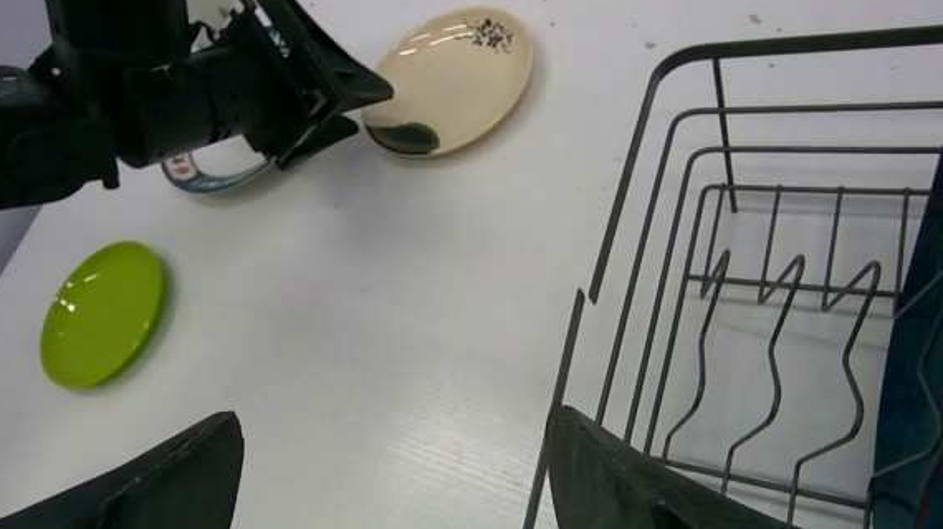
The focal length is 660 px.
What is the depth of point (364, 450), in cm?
44.5
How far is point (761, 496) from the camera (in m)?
0.332
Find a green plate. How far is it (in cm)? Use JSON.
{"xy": [103, 316], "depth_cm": 61.2}
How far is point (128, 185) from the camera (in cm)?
69.4
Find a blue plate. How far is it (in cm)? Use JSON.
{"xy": [907, 424], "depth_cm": 27.8}
